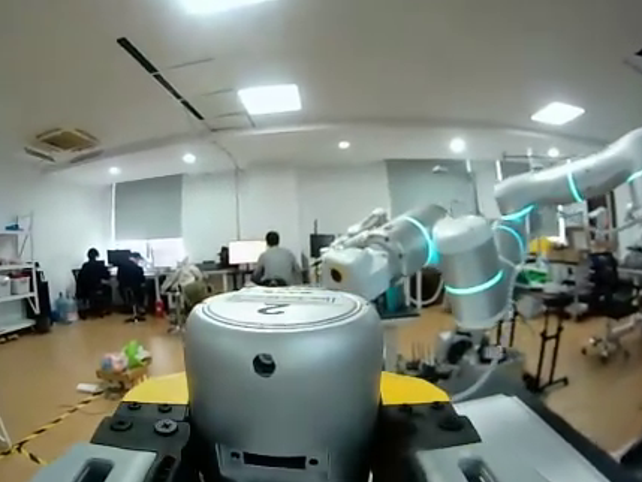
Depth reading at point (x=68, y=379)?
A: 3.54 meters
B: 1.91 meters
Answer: B
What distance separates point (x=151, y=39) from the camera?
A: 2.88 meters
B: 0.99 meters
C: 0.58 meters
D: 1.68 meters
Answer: D
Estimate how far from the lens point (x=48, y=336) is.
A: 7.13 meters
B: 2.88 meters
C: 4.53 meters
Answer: B
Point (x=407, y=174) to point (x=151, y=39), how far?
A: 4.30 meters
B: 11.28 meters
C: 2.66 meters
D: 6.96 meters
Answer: A
